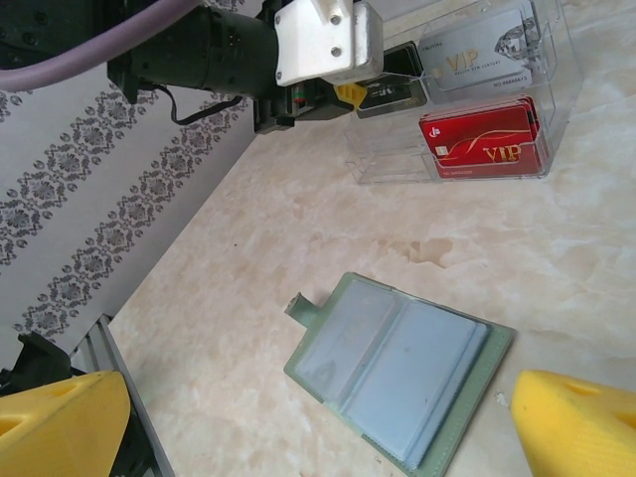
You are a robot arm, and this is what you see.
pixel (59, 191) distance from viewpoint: 63.6 centimeters
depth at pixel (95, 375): 8.6 centimeters
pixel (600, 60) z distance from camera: 32.3 centimeters
